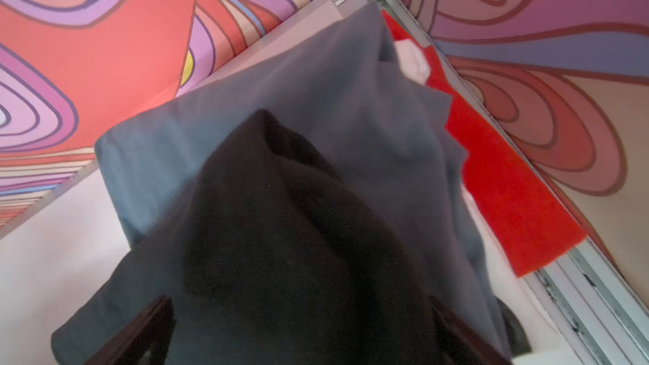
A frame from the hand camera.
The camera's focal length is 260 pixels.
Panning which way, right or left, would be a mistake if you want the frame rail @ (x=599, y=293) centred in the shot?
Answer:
left
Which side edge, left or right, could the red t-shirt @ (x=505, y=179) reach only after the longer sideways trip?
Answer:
left
